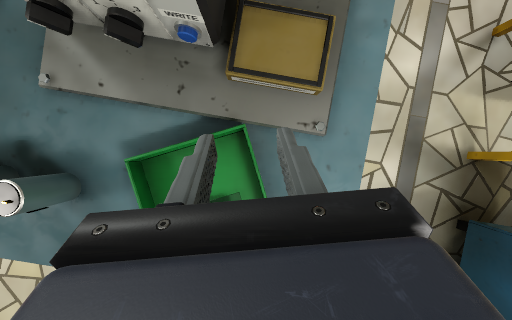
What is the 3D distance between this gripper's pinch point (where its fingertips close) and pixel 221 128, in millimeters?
158

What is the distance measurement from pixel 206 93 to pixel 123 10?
4.69 inches

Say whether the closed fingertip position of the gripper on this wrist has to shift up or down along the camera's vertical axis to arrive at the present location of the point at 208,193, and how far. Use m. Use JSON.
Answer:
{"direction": "down", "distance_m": 0.032}

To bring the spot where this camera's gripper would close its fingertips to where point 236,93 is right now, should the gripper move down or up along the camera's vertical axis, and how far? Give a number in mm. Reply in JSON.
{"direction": "up", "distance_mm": 78}

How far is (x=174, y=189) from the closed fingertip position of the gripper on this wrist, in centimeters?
7.1

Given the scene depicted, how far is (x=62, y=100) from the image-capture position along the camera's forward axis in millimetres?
308

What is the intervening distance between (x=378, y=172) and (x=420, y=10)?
87.7 centimetres

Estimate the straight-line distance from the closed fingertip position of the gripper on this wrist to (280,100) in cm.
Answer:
16.0

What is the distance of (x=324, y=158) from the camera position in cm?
31.5

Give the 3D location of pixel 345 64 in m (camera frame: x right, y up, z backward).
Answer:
(0.126, 0.135, -0.311)

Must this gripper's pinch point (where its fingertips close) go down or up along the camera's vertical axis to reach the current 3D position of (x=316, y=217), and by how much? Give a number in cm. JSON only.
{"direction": "down", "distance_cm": 3.1}

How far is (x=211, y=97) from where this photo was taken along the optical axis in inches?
11.82

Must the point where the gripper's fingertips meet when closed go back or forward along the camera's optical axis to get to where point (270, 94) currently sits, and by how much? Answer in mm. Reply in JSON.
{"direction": "forward", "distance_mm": 138}

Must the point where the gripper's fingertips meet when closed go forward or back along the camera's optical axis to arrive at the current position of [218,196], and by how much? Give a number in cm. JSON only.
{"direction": "forward", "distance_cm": 14.8}

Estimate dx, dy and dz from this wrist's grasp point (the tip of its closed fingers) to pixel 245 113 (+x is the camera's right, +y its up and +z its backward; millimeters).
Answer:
(-7, 51, -138)

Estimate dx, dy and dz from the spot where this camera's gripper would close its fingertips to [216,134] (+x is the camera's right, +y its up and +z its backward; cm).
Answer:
(-4.3, 1.9, -11.5)

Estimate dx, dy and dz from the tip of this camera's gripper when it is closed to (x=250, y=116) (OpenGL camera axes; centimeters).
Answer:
(0.0, 4.7, -13.9)

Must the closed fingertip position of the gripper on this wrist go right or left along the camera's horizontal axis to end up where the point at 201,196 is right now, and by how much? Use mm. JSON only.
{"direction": "left", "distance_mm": 20}

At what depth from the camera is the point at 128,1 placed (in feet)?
0.708

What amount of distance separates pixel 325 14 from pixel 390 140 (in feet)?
3.635
